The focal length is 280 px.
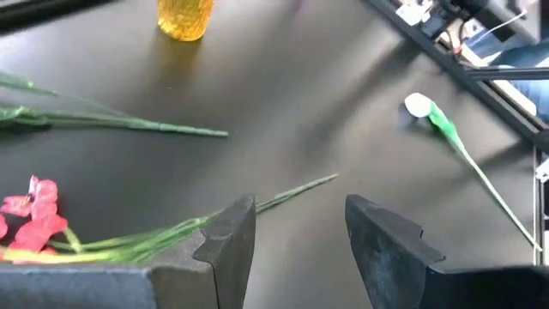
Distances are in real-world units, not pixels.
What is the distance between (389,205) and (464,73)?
1.506ft

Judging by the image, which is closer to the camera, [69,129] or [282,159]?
[69,129]

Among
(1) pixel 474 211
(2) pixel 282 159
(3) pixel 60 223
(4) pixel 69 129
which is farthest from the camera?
(1) pixel 474 211

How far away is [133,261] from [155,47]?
258mm

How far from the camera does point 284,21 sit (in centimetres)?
48.0

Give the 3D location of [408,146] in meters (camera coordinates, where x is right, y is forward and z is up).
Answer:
(0.215, 0.450, 0.018)

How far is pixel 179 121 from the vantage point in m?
0.312

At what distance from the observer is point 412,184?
0.412 metres

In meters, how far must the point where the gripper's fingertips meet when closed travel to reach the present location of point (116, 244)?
0.200

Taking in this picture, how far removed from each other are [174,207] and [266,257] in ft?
0.340

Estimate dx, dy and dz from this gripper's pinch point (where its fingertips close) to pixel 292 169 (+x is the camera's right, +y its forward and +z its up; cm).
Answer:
(1.0, 23.2, 0.4)

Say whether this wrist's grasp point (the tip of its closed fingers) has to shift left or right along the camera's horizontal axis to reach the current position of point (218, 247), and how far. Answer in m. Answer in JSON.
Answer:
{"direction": "left", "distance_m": 0.024}

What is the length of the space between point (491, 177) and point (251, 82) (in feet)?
1.523

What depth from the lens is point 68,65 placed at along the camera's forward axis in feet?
0.958

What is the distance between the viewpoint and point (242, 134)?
336 millimetres

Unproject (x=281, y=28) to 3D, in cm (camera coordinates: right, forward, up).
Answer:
(0.8, 46.7, 21.7)

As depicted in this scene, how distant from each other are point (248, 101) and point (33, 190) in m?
0.235

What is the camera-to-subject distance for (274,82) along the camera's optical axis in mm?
399

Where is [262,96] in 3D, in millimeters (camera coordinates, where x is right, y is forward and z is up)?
(-20, 377, 82)

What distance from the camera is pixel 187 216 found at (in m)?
0.269

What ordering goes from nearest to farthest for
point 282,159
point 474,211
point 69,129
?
1. point 69,129
2. point 282,159
3. point 474,211

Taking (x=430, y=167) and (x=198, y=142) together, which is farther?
(x=430, y=167)

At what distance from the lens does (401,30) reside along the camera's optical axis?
642 mm

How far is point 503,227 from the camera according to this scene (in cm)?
44.9

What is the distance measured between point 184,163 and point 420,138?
39.1 centimetres

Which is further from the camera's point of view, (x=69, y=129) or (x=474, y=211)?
(x=474, y=211)

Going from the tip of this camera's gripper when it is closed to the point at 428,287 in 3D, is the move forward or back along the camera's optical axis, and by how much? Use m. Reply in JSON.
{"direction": "back", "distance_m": 0.052}
